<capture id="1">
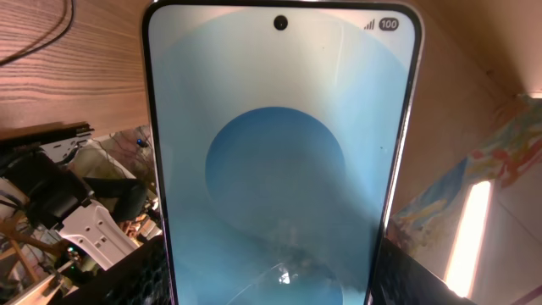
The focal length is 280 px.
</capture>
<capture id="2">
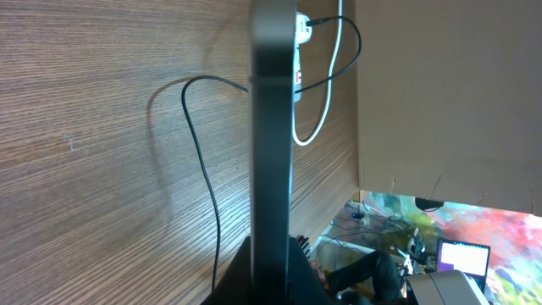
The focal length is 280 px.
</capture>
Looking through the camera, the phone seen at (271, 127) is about 56 mm away.
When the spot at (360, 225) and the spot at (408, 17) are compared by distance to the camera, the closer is the spot at (408, 17).
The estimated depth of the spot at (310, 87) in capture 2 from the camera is 596 mm.
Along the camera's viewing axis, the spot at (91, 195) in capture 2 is 270 mm out.
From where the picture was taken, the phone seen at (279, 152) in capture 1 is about 77 mm away.
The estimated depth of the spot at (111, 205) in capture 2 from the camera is 287 mm.
